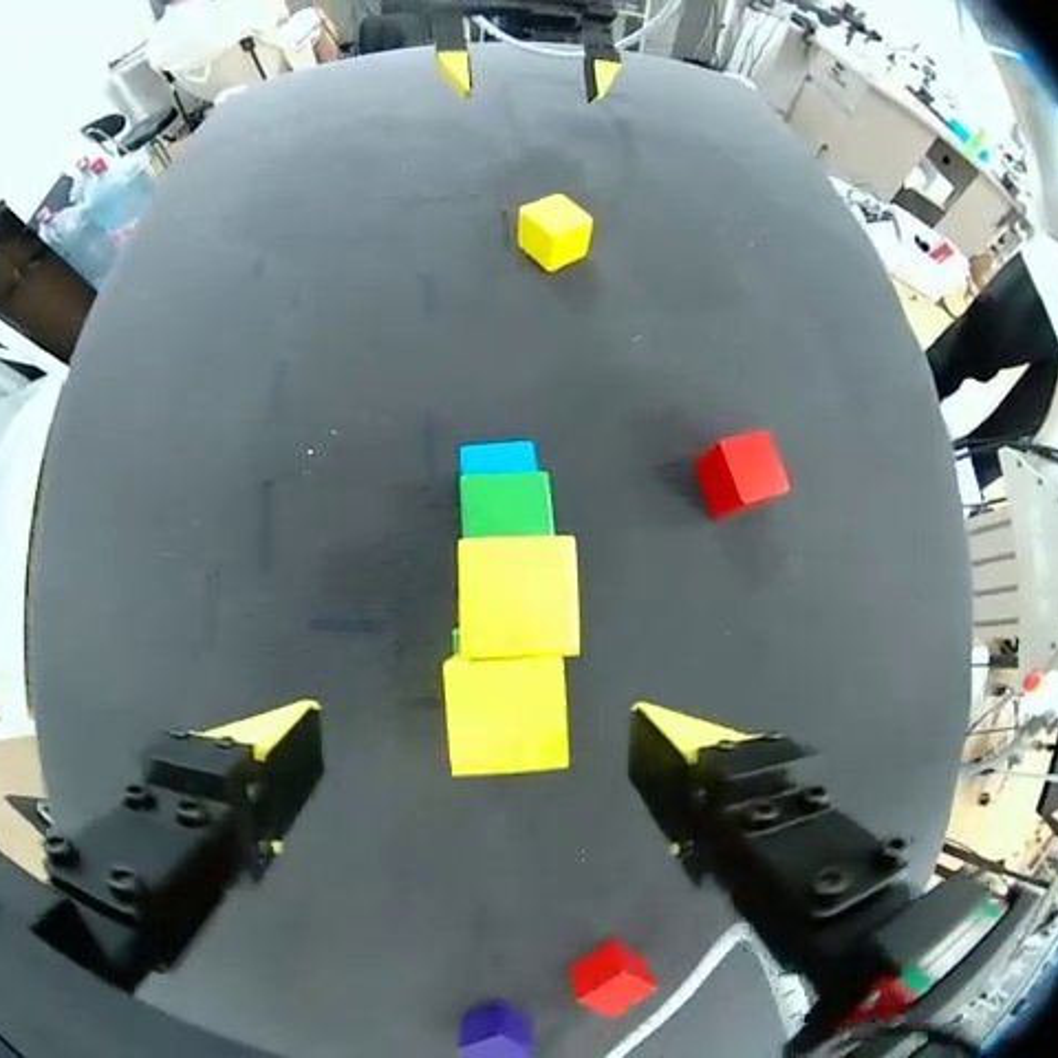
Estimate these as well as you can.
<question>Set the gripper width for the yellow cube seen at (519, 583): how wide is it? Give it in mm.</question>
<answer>30 millimeters.</answer>
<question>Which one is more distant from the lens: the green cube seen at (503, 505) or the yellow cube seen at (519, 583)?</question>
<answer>The green cube.</answer>
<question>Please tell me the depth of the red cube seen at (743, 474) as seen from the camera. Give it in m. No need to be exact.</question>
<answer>0.18 meters.</answer>
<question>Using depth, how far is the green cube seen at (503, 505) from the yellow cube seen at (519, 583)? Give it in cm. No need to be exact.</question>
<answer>4 centimeters.</answer>
